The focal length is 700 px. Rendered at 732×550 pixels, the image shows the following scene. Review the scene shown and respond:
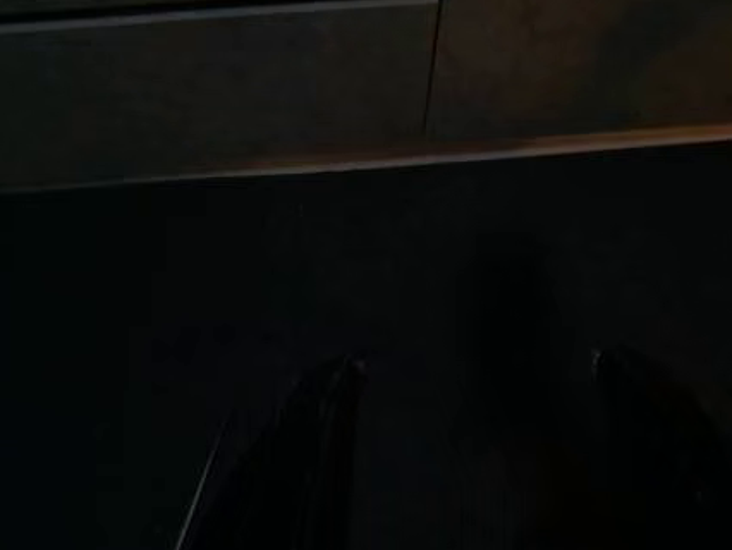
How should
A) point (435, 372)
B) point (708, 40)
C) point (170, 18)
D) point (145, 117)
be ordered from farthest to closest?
point (435, 372) → point (145, 117) → point (708, 40) → point (170, 18)

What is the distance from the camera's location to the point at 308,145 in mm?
618

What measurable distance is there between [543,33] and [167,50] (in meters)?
0.244

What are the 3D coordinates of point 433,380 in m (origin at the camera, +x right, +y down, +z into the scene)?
(0.070, 0.106, 0.701)

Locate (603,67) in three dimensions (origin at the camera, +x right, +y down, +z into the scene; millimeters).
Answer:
(181, -157, 502)

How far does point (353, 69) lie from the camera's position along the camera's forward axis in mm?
482

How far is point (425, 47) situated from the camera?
1.495 ft

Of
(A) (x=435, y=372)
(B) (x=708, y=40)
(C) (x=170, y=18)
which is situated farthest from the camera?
(A) (x=435, y=372)

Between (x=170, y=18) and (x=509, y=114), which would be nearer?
(x=170, y=18)

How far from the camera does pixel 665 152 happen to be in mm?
717

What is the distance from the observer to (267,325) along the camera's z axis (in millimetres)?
721

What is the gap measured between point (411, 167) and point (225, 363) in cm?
27.8

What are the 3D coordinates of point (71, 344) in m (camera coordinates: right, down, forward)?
(-0.295, 0.069, 0.729)

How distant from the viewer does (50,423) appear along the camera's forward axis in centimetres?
71.5

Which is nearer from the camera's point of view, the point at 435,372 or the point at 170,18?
the point at 170,18

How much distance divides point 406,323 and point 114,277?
30.5 centimetres

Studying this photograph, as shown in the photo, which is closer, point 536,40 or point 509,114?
point 536,40

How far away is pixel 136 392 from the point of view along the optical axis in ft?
2.352

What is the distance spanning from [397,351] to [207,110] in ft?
1.014

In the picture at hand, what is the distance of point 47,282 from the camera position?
0.741 m

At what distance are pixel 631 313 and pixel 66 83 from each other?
1.810ft

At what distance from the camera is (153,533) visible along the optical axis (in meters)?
0.690

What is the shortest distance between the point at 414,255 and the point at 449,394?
0.482 feet
